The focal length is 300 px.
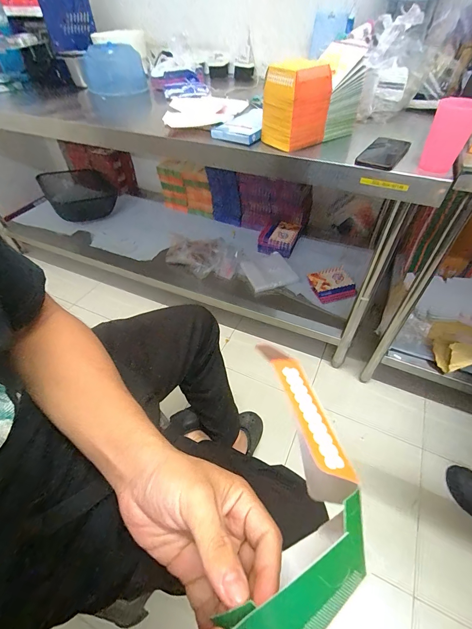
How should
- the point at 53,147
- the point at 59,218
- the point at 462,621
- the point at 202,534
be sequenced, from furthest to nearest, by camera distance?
the point at 53,147 → the point at 59,218 → the point at 462,621 → the point at 202,534

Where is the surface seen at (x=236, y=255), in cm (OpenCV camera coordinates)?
(0.3, -27.3, 135.8)

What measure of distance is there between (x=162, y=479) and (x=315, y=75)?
80.2 centimetres

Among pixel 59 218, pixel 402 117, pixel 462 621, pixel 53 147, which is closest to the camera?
pixel 462 621

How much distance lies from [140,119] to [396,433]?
148.7 cm

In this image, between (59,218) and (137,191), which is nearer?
(59,218)

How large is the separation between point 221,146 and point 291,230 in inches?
27.63

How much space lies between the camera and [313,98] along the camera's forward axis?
662 millimetres

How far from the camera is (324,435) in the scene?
0.219m

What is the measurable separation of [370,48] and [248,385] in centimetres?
109.7

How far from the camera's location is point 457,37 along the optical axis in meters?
0.953

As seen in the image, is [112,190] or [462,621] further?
[112,190]

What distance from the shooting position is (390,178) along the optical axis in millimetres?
636

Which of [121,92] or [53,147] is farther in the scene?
[53,147]

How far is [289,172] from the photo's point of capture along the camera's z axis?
0.726m

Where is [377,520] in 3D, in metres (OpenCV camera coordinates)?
(0.414, 0.604, 0.867)

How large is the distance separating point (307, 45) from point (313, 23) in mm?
101

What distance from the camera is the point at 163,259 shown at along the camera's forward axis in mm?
1397

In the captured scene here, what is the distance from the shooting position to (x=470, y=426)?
1.015m

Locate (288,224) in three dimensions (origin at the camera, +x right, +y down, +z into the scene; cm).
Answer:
(25.3, -43.6, 143.1)

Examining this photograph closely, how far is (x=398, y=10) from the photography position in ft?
2.852

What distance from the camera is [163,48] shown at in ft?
4.140

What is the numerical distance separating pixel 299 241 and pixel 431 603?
4.393ft
